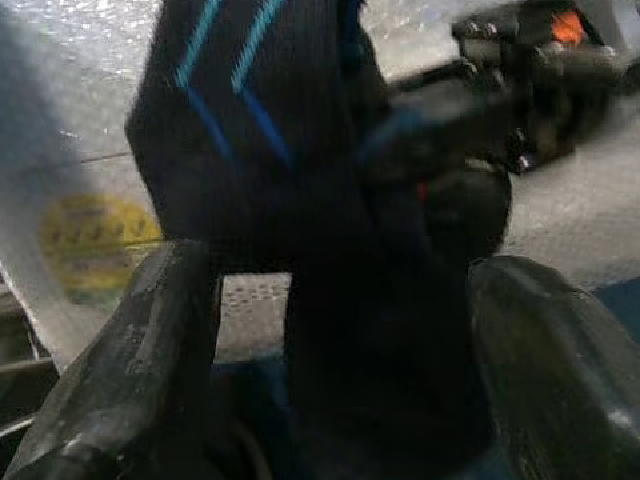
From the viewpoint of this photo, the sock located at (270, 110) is 12 cm away.
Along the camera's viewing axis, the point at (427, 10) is 26 cm out.
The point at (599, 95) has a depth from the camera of 17 cm.
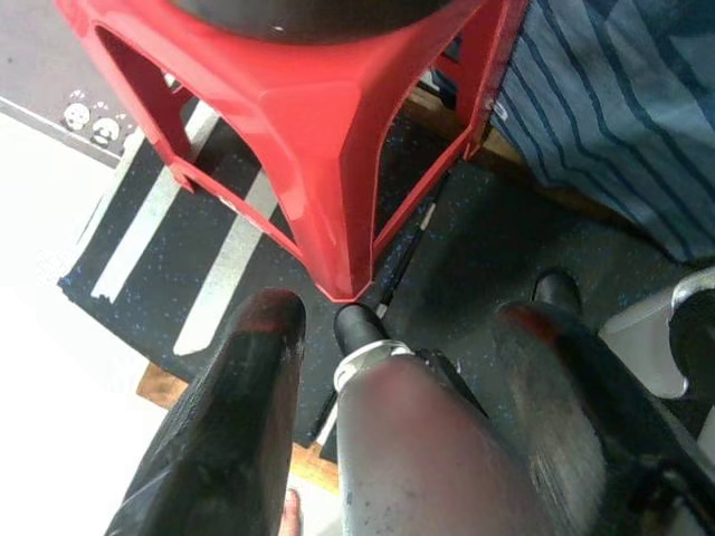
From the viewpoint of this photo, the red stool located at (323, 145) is 24 cm away.
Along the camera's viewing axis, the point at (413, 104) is 69 cm out.
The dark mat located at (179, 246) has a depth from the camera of 68 cm.
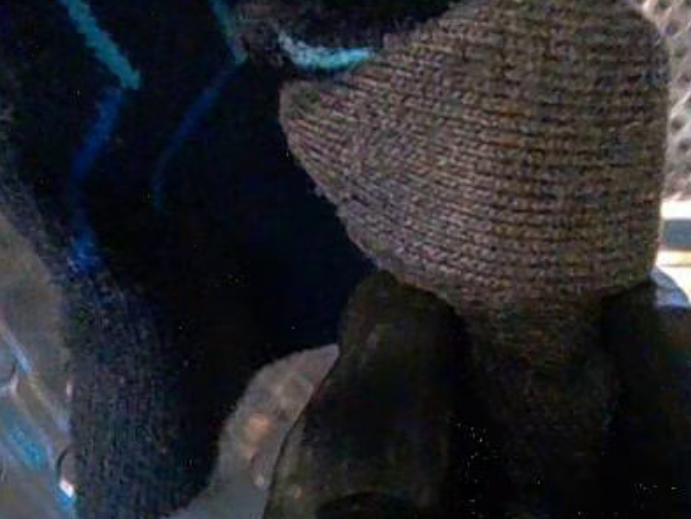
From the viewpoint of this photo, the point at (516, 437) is 7 cm away.
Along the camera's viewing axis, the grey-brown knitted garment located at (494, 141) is 6 cm out.
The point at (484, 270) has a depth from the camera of 6 cm.
